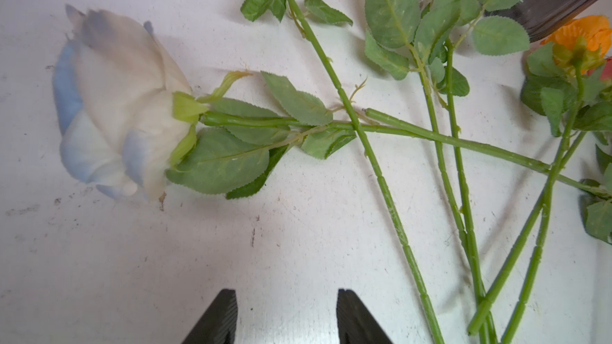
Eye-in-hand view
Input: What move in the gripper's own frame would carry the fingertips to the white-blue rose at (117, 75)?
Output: 6.0 cm left; 7.9 cm up; 2.7 cm forward.
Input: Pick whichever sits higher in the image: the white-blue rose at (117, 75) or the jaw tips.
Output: The white-blue rose at (117, 75).
